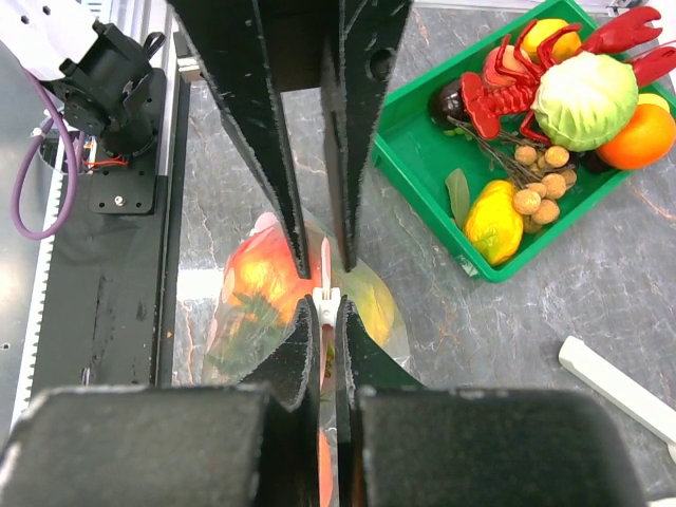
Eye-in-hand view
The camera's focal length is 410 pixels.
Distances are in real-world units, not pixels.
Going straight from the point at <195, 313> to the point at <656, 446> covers 53.5 cm.
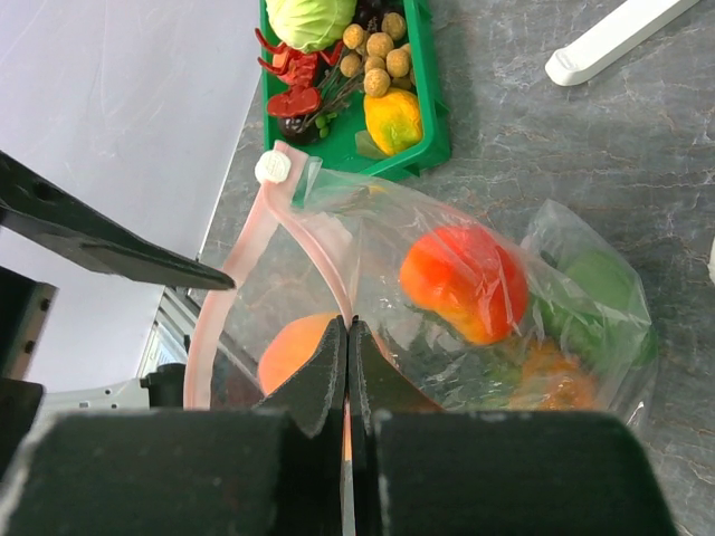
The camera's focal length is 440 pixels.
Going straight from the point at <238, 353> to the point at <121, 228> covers 9.3 cm.
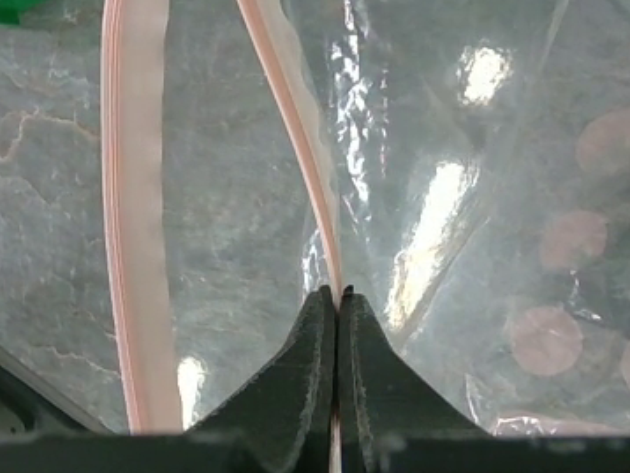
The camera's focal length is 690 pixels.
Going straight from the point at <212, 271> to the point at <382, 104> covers 13.9 cm.
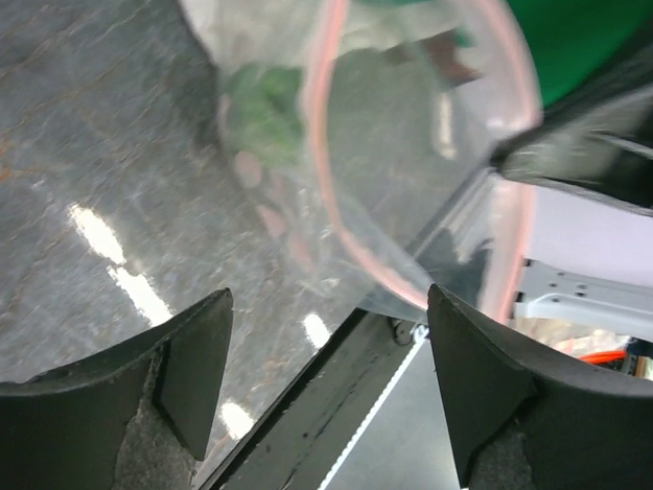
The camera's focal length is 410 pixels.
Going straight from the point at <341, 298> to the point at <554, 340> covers 64.3 cm.
